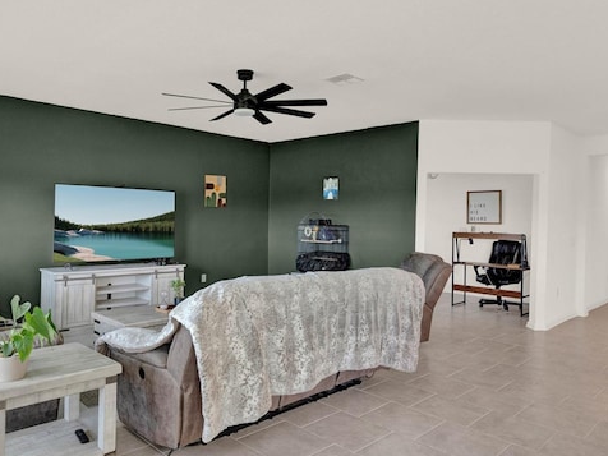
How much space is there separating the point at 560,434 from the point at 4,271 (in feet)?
17.5

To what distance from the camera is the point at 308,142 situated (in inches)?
301

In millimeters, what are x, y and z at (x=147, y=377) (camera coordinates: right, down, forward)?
(-887, 845, 2723)

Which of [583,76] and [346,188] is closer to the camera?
[583,76]

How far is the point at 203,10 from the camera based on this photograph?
2969mm

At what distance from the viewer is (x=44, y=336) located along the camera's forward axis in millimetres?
2253

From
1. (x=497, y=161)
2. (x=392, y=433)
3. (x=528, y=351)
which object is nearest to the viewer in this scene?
(x=392, y=433)

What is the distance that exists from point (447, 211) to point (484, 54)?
5.89 meters

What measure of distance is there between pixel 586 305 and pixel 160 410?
7025mm

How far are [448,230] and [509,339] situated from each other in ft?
12.4

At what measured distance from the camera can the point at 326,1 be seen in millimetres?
2853

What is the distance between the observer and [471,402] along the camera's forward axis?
373cm

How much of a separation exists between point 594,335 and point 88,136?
6.61 metres

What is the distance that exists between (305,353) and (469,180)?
694cm

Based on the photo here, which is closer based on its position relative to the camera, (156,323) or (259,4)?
(259,4)

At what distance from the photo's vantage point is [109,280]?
223 inches

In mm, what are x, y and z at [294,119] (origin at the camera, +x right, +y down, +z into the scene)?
(-131, -1411, 6313)

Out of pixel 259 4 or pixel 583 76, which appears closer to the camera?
pixel 259 4

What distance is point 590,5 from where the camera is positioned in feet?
9.64

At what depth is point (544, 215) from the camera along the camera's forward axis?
21.0 feet

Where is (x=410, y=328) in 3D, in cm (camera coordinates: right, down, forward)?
(82, 78, 388)

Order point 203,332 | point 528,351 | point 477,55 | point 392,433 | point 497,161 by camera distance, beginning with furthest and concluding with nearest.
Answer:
point 497,161, point 528,351, point 477,55, point 392,433, point 203,332

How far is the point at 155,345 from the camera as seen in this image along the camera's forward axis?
106 inches
